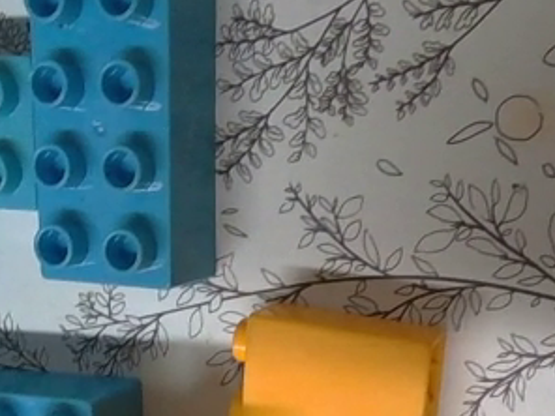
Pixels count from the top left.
When you look at this picture and think about how far things are from the camera, which would you say is nearer, the yellow legos @ 344,398 or the spot at 177,353? Of the spot at 177,353 and the yellow legos @ 344,398, the one nearer the lens is the yellow legos @ 344,398.
Depth estimate for the spot at 368,145, please. The distance between the lens and the spot at 368,145 is 6.0 inches.
depth of the spot at 332,68 The spot at 332,68 is at a depth of 6.1 inches.
From the spot at 177,353, how far is the yellow legos @ 344,398? Straight-line distance, the spot at 177,353 to the yellow legos @ 344,398: 1.9 inches.
Report the depth value at the spot at 443,250. Looking through the camera, the spot at 443,250 is about 5.8 inches away.
From this vantage point, how far off is the spot at 44,162? Along the camera's viewing axis, the spot at 44,162 is 6.2 inches out.
Tell me the distance between the camera and the spot at 308,158. The distance between the lens and the spot at 308,158 is 6.2 inches.
